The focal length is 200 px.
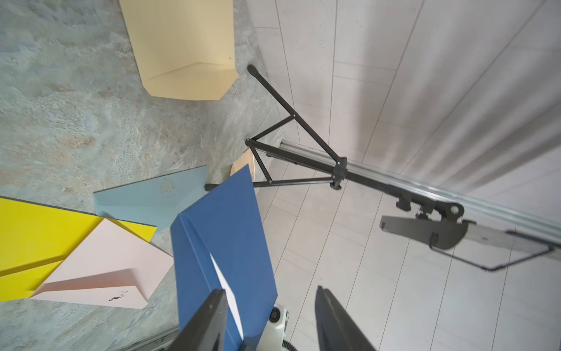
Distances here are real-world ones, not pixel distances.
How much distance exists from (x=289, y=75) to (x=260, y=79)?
0.107 metres

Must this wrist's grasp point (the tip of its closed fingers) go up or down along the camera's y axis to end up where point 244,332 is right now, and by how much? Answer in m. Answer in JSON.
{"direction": "down", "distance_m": 0.114}

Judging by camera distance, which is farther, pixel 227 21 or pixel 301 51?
pixel 301 51

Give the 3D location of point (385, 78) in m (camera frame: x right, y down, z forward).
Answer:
(0.243, -0.211, 0.418)

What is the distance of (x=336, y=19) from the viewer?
14.47 inches

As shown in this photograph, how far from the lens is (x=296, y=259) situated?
0.718 metres

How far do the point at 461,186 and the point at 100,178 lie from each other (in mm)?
880

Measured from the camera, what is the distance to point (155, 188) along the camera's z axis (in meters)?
0.352

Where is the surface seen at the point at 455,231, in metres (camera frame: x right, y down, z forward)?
(0.221, 0.052, 0.235)

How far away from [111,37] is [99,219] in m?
0.228

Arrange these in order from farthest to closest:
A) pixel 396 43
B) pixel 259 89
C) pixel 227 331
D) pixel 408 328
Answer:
pixel 408 328 → pixel 259 89 → pixel 396 43 → pixel 227 331

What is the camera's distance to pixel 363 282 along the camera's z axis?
650 millimetres

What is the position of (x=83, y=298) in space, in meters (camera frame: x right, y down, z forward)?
(-0.284, 0.159, 0.292)

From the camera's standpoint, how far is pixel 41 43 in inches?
7.45

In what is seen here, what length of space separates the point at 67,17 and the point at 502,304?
1.055 meters

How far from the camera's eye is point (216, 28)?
35.6 cm

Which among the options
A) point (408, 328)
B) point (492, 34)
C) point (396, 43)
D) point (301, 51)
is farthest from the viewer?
point (408, 328)

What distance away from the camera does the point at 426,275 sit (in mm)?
617

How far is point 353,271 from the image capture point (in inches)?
26.20

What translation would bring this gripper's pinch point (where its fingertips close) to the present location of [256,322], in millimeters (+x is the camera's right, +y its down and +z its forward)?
(-21, 124, 170)

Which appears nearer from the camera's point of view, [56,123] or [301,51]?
[56,123]

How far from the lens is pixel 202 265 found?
0.512 feet

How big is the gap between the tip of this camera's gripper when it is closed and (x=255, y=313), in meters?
0.200

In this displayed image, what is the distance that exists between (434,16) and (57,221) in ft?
1.963

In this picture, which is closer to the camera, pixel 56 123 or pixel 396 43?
pixel 56 123

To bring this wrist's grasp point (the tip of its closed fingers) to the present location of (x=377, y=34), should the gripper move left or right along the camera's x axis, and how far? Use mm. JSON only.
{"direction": "right", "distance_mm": 193}

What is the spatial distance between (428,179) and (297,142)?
0.470 m
